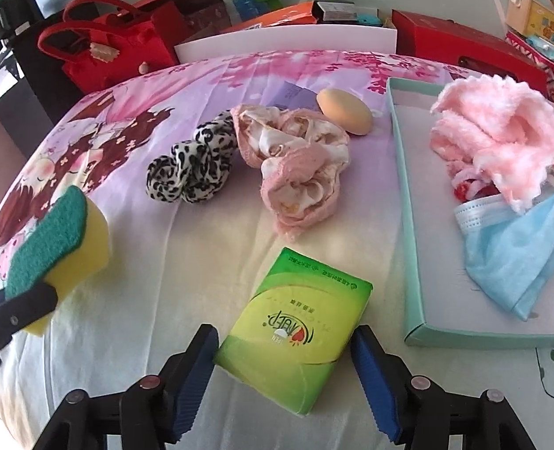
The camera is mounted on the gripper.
crumpled pink cloth pixel: (299, 168)
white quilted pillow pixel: Not visible.
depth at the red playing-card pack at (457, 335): Not visible.
camera proximity the spot at pixel (477, 87) vs the green tissue pack at (295, 326): The green tissue pack at (295, 326).
distance from camera to the spot at pixel (399, 39): 39.3cm.
the teal tray at (409, 221) z-depth: 11.9cm.
range the spot at pixel (263, 43) to the spot at pixel (444, 275): 45.5cm.
